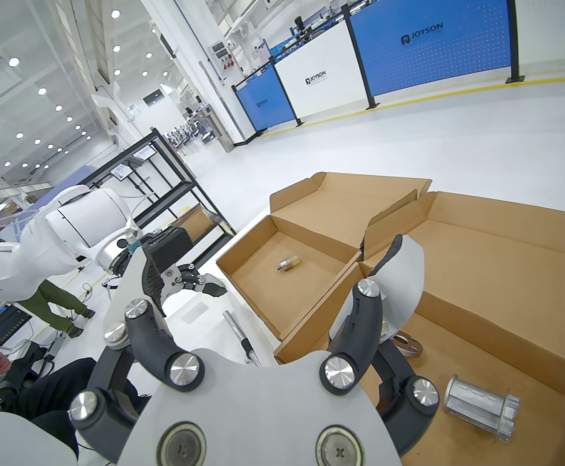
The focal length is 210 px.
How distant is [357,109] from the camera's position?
3.049 m

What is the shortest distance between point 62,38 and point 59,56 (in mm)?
463

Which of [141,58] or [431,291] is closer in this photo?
[431,291]

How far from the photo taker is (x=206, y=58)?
10.571 ft

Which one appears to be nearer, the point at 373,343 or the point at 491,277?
the point at 373,343

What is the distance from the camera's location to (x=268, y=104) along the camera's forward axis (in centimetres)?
390.9

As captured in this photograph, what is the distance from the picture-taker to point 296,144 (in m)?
3.099

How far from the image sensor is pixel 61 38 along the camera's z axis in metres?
2.778

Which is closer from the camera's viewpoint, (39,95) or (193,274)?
(193,274)

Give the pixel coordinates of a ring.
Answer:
[408, 344]

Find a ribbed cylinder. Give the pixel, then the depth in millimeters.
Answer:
[478,403], 185 millimeters

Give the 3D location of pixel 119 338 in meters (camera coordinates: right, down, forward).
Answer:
(-0.052, 0.042, 0.071)

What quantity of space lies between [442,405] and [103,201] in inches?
21.29

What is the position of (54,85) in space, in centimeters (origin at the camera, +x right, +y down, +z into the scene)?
(-370.8, -222.0, 338.0)

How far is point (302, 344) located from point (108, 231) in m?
0.353

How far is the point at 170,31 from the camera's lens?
283.9 cm

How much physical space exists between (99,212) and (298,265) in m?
0.401

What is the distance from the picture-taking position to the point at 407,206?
1.304 ft

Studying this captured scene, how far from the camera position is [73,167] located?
4331mm
